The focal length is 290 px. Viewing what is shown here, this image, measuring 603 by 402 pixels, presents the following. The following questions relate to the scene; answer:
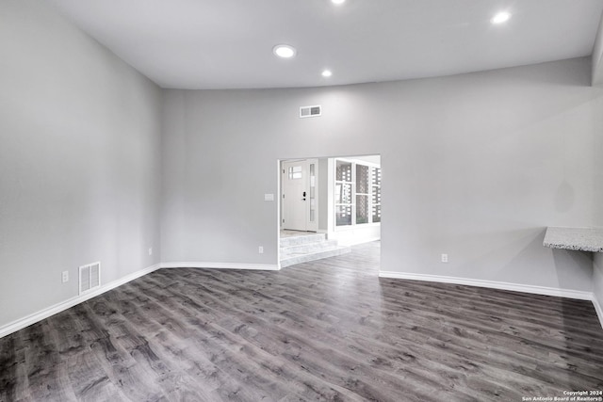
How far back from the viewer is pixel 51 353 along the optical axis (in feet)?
7.22

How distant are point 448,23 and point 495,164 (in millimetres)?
1960

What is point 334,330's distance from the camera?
8.46ft

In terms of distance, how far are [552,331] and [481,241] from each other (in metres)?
1.50

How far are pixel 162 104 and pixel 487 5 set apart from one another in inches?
182

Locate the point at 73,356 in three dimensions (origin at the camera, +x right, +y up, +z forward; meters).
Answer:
(-1.72, -1.17, 2.16)

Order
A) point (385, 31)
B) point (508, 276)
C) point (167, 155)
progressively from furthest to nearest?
point (167, 155) → point (508, 276) → point (385, 31)

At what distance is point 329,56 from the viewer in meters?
3.61

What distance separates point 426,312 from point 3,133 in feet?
14.0

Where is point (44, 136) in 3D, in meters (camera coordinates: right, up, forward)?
(-2.52, 0.63, 2.81)

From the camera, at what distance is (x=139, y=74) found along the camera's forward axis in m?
4.26

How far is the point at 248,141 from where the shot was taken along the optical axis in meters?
4.86

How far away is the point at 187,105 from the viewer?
489 cm

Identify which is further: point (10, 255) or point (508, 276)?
point (508, 276)

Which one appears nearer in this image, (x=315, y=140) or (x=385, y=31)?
(x=385, y=31)

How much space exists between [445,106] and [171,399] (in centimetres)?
448

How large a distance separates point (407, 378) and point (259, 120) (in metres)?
4.13

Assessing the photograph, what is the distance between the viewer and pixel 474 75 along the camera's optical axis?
397 centimetres

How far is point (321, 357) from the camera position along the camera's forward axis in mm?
2150

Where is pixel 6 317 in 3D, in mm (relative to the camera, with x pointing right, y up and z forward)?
(-2560, -1013, 2488)

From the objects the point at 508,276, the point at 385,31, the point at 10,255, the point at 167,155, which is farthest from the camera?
the point at 167,155

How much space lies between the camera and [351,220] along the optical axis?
26.5ft

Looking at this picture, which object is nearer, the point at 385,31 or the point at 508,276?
the point at 385,31
